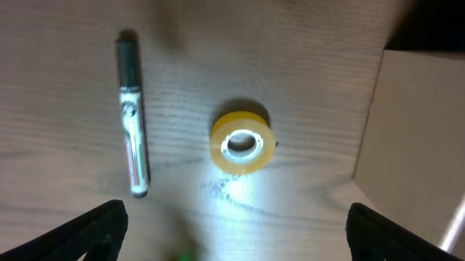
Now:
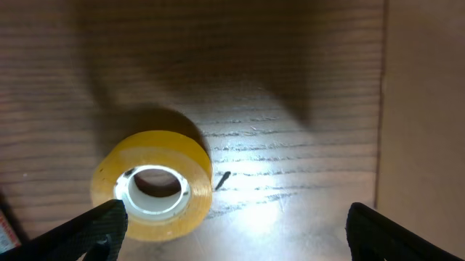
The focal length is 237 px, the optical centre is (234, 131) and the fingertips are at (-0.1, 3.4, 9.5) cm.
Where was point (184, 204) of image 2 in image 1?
[256, 154]
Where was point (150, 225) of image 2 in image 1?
[234, 165]
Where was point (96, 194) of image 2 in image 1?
[213, 142]
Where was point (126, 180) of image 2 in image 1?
[229, 137]
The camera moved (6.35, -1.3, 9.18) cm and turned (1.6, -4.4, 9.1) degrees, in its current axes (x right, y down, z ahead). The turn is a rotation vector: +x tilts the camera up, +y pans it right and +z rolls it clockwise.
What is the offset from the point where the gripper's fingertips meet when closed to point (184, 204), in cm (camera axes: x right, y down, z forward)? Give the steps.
In image 1: (256, 154)
Lens distortion: small
With the camera's turn undone = (256, 154) rotated by (-1.6, 4.4, -9.1) degrees = (278, 156)
Parallax in x = 278 - 184 = 94 px
Pixels from centre = 278 - 234 = 44 px
Depth = (focal length · move right - pixels from centre · move ahead) / parallax = (237 · 6.35 - 44 · 9.18) / 94 = (1504.95 - 403.92) / 94 = 1101.03 / 94 = 11.7 cm
Right of the camera = (x - centre x) · depth / focal length = (184 - 234) · 11.7 / 237 = -2.5 cm
Down from the camera = (y - centre y) · depth / focal length = (204 - 131) · 11.7 / 237 = 3.6 cm
Offset = (right, down, depth) - fingertips = (-2.5, 3.6, 11.7) - (-0.1, 3.4, 9.5) = (-2.4, 0.2, 2.2) cm
If I closed now, would that point be between the fingertips? no
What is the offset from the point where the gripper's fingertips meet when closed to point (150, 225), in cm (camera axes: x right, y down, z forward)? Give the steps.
In image 1: (234, 165)
Lens distortion: small
With the camera's turn undone = (234, 165) rotated by (-1.6, 4.4, -9.1) degrees = (258, 170)
Parallax in x = 258 - 150 = 108 px
Pixels from centre = 258 - 234 = 24 px
Depth = (focal length · move right - pixels from centre · move ahead) / parallax = (237 · 6.35 - 24 · 9.18) / 108 = (1504.95 - 220.32) / 108 = 1284.63 / 108 = 11.9 cm
Right of the camera = (x - centre x) · depth / focal length = (150 - 234) · 11.9 / 237 = -4.2 cm
Down from the camera = (y - centre y) · depth / focal length = (225 - 131) · 11.9 / 237 = 4.7 cm
Offset = (right, down, depth) - fingertips = (-4.2, 4.7, 11.9) - (-0.1, 3.4, 9.5) = (-4.1, 1.3, 2.4) cm
If I closed now, would that point be between the fingertips? no
